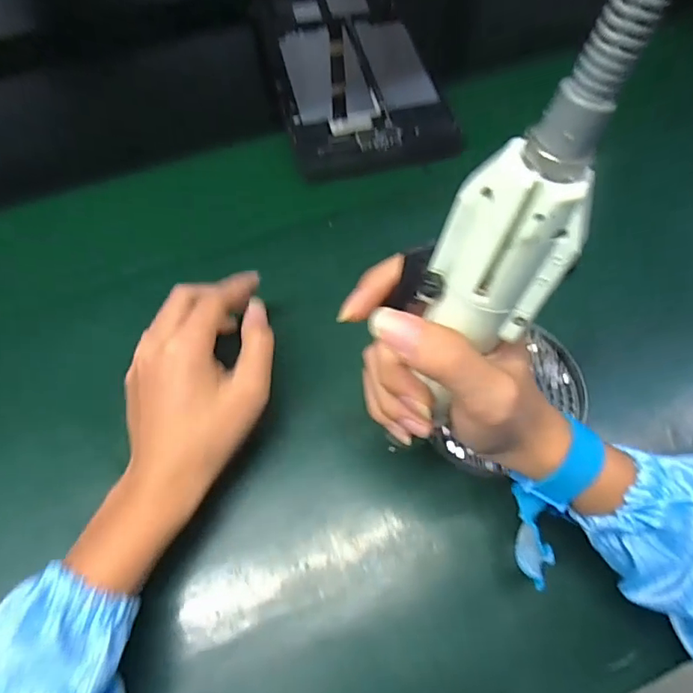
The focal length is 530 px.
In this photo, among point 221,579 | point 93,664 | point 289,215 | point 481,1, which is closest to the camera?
point 93,664

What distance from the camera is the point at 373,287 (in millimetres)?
229

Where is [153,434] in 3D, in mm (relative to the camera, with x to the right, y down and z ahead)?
(-108, 49, 296)

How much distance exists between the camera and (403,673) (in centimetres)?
30.6

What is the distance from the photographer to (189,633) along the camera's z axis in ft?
1.034

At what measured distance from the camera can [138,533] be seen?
277 mm

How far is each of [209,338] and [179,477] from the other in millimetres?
80

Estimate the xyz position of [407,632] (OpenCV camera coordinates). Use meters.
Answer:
(0.036, 0.170, 0.315)

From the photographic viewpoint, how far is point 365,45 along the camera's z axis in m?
0.531

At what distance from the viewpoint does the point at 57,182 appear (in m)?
0.787

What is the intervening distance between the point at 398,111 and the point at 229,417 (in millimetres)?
335

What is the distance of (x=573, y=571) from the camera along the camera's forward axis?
32.3cm

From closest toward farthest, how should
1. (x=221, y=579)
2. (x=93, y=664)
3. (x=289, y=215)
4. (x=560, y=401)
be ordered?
(x=93, y=664), (x=221, y=579), (x=560, y=401), (x=289, y=215)

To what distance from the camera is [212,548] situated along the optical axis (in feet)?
1.102

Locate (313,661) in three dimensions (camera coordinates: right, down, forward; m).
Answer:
(-0.019, 0.183, 0.307)

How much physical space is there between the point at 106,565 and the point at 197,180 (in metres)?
0.323

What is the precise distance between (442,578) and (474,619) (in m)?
0.029

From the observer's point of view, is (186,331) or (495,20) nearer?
(186,331)

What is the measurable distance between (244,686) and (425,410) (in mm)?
201

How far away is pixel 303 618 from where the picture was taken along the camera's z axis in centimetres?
31.7

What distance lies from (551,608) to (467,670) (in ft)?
0.205

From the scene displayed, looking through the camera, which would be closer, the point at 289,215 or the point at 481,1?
the point at 289,215

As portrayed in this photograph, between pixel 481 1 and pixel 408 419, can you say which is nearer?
pixel 408 419
